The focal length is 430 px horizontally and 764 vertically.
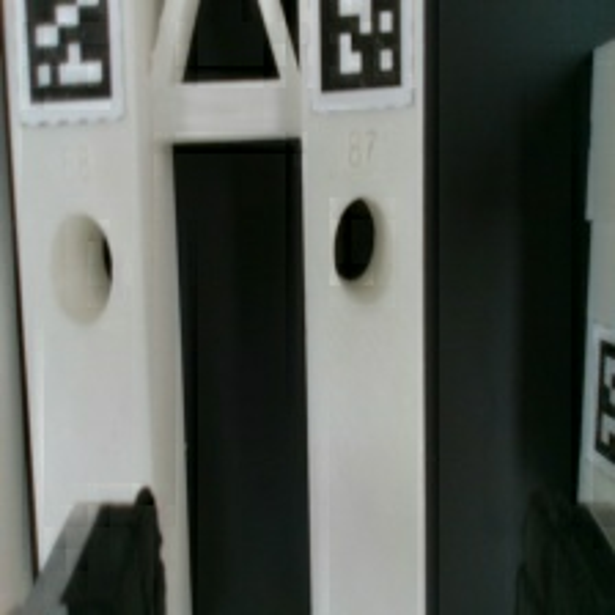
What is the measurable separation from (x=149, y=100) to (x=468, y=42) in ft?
0.310

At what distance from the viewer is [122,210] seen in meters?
0.106

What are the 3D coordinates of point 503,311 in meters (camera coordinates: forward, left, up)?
(0.141, -0.062, -0.002)

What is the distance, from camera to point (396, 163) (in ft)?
0.351

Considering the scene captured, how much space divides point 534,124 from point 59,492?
5.85 inches

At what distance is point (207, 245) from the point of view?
0.137m

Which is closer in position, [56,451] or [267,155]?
[56,451]

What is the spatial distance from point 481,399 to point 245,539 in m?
0.082

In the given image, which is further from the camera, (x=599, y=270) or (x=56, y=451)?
(x=599, y=270)

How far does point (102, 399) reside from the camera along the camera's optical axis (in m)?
0.108

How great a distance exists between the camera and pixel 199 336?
5.46 inches

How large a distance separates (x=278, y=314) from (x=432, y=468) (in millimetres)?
59

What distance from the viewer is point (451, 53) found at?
135 mm

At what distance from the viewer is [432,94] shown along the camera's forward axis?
13.6cm

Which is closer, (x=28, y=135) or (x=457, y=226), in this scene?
(x=28, y=135)

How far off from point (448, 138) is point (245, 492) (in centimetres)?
9.2

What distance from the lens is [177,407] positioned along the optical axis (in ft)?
0.438

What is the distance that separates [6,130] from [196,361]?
6.5cm

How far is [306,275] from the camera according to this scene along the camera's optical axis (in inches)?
4.25

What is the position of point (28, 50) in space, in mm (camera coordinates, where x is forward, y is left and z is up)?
(102, 67, 33)

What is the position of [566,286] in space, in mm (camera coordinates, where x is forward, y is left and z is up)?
(141, -83, 3)
